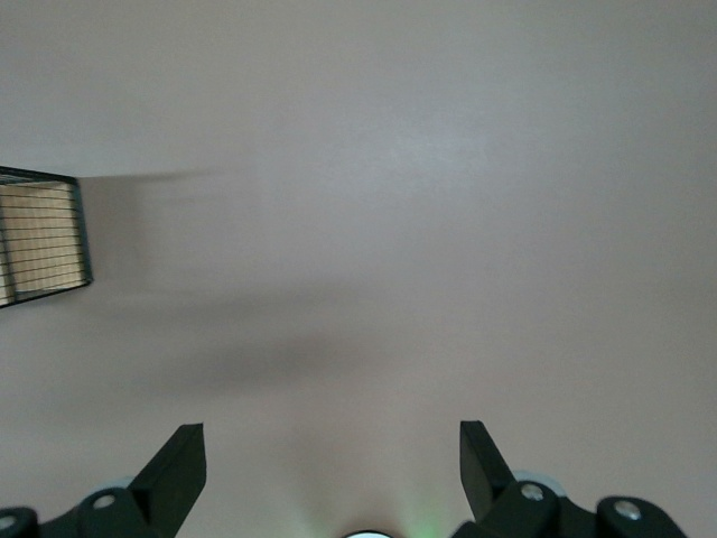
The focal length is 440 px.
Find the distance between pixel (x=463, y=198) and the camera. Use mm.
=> Around 631 mm.
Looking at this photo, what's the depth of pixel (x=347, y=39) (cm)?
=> Somewhere near 60.0 cm.
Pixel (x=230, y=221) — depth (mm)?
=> Somewhere near 636 mm.
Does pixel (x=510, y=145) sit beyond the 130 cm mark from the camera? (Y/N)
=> N
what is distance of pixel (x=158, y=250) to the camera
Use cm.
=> Close to 64.3 cm.
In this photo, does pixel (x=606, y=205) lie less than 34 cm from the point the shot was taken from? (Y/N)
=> N
